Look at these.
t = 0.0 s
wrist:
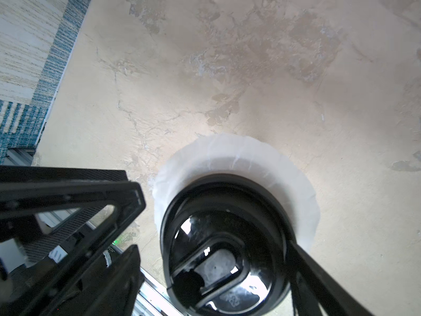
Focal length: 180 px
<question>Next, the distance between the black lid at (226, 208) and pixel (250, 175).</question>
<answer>Around 29 millimetres</answer>
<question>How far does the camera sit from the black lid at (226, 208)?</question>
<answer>Around 99 millimetres</answer>
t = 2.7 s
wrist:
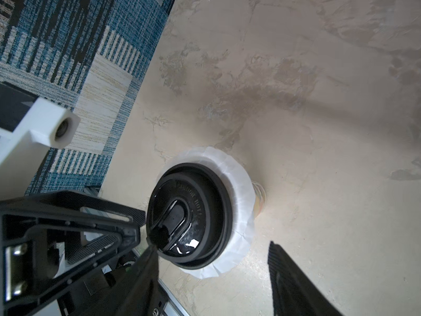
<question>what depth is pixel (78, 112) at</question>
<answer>Around 485 millimetres</answer>
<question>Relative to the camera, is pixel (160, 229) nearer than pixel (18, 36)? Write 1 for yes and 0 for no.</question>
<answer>1</answer>
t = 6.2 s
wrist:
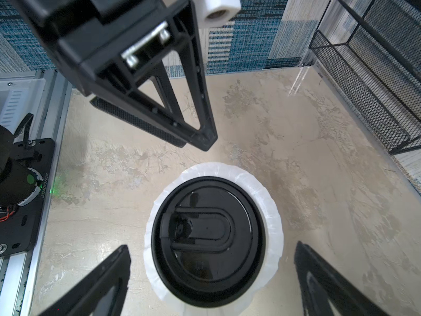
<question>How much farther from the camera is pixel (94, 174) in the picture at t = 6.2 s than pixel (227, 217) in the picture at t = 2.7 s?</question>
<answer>194 millimetres</answer>
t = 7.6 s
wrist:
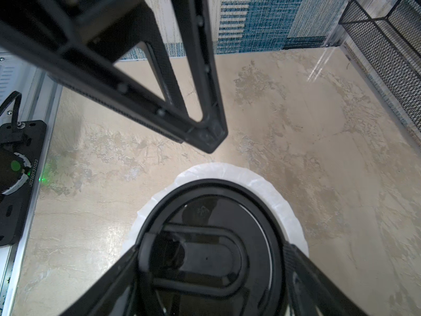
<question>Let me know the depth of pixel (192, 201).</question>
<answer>Around 108 millimetres</answer>
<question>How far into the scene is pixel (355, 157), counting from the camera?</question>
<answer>Around 343 millimetres</answer>
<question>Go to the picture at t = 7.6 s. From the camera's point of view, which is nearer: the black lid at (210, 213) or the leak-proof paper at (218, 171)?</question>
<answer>The black lid</answer>
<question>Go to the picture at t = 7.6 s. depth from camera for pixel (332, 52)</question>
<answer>Around 480 millimetres</answer>
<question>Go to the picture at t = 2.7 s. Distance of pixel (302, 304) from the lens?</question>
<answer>Around 64 millimetres</answer>
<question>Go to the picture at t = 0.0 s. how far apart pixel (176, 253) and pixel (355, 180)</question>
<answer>Around 267 millimetres</answer>
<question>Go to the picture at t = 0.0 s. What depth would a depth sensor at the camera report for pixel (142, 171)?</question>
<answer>Around 334 millimetres</answer>
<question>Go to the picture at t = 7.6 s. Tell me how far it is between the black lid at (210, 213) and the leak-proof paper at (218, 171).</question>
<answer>Around 35 millimetres</answer>
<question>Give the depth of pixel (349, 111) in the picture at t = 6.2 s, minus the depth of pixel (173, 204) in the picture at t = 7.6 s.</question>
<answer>380 millimetres</answer>
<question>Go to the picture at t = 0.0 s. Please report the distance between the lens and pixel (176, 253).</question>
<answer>Around 106 millimetres</answer>
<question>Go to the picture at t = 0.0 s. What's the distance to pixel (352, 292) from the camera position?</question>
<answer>Around 256 millimetres</answer>
